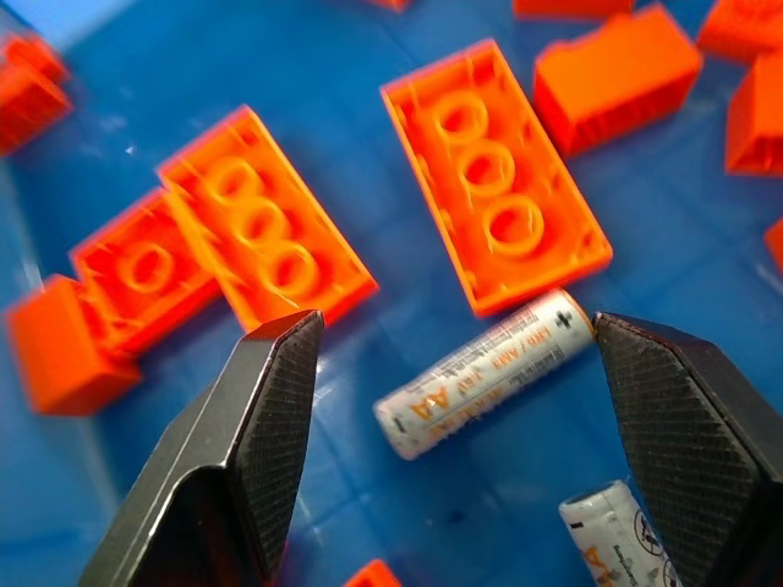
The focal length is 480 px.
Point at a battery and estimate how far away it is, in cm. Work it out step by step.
Position in the image: (483, 374)
Edge pixels: (386, 436), (582, 310)
Span in the image = sqrt((582 - 386)**2 + (436 - 310)**2) = 233 px
True span ~ 5.1 cm
Distance from the camera = focal length * true span / span in the image = 480 * 5.1 / 233 = 10.5 cm
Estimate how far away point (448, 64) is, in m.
0.126
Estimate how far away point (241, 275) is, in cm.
12.4
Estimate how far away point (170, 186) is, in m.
0.132
